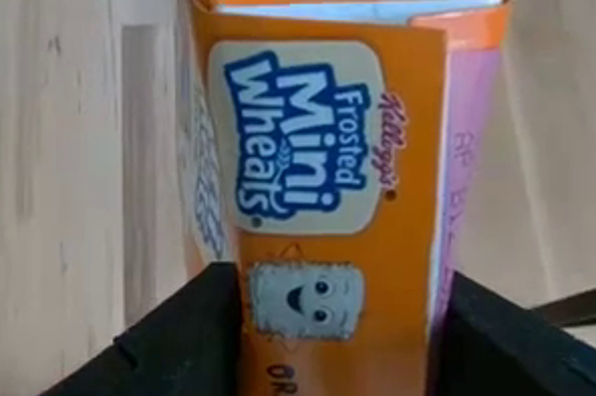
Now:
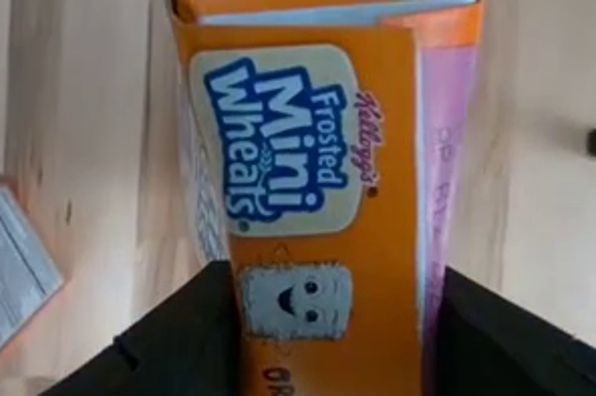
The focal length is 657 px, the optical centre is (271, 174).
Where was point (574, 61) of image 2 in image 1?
[494, 267]
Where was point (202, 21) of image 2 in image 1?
moved
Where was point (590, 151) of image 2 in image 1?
hidden
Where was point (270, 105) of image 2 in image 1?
moved
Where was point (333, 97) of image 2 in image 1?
moved
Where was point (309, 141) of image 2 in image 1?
moved
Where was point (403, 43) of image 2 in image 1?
moved
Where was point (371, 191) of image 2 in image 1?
moved
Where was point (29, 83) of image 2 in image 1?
hidden
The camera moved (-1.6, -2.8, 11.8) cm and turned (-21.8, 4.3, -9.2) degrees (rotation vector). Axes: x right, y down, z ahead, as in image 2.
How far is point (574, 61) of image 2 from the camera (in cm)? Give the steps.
Match in image 1: (494, 267)
Lens distortion: small
With the camera's turn undone = (494, 267) rotated by (21.8, -4.3, 9.2) degrees = (445, 46)
Shift in x = 445 − 574 = -129 px
Pixels from centre = 445 − 271 = 174 px
Depth = (focal length × move right − pixels from centre × move ahead) / shift = (657 × (-1.6) − 174 × 11.8) / (-129) = (-1051.2 − 2053.2) / (-129) = -3104.4 / (-129) = 24.1 cm
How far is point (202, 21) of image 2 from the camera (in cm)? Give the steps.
Match in image 1: it moved, so can't triangulate
Depth by eye ≈ 7.4 cm
